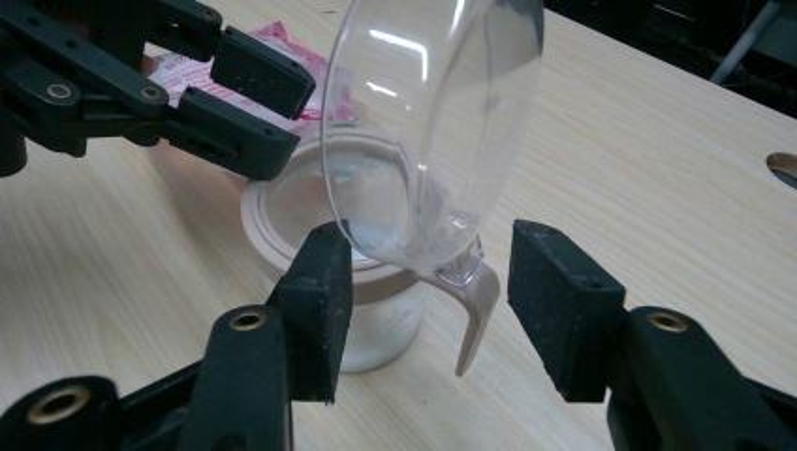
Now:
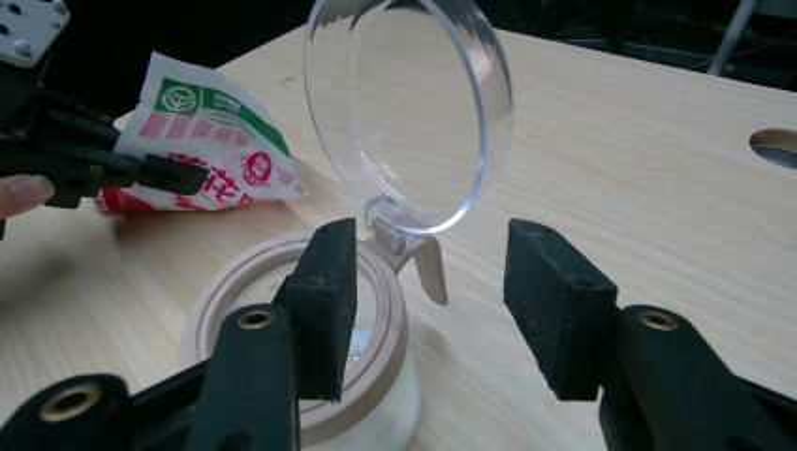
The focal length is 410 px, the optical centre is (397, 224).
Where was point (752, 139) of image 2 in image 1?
[768, 160]
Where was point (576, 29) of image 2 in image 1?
hidden
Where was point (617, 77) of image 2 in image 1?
[654, 79]
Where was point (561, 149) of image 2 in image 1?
[599, 135]
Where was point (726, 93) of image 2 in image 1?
[749, 113]
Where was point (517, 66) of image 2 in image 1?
[562, 49]
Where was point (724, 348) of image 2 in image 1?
[732, 333]
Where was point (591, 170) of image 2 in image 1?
[626, 160]
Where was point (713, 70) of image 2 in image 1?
hidden
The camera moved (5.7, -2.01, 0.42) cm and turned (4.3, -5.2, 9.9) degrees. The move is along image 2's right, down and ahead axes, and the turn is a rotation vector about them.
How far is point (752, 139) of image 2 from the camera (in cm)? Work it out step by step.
Match in image 1: (768, 160)
Lens distortion: small
With the camera's turn undone = (768, 160) rotated by (-4.3, 5.2, -9.9) degrees = (819, 116)
Shift in x = 819 - 752 = 67 px
Pixels from centre = 819 - 397 = 422 px
Depth = (focal length * move right - pixels from centre * move ahead) / shift = (410 * 5.7 - 422 * 0.42) / 67 = (2337 - 177.24) / 67 = 2159.76 / 67 = 32.2 cm
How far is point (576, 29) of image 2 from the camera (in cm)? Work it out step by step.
Match in image 1: hidden, so can't triangulate
Depth: about 173.4 cm
